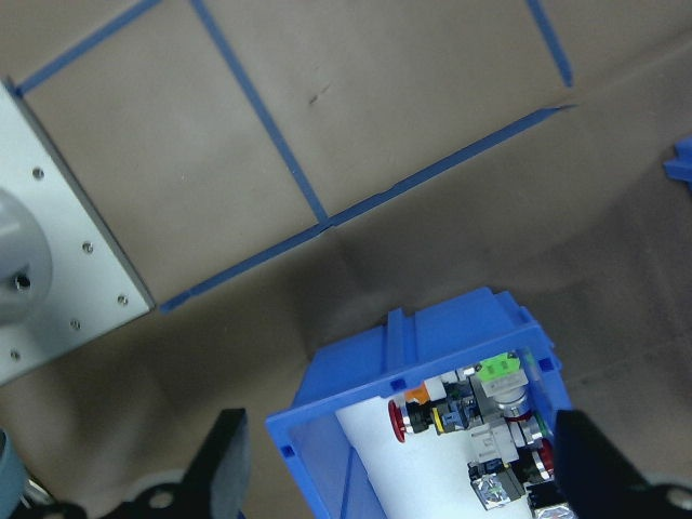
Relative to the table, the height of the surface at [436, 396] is 6.1 centimetres.
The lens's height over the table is 44.7 centimetres.
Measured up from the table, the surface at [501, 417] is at 5.0 centimetres.
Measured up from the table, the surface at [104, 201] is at 0.0 centimetres.
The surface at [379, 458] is 2.0 centimetres above the table.
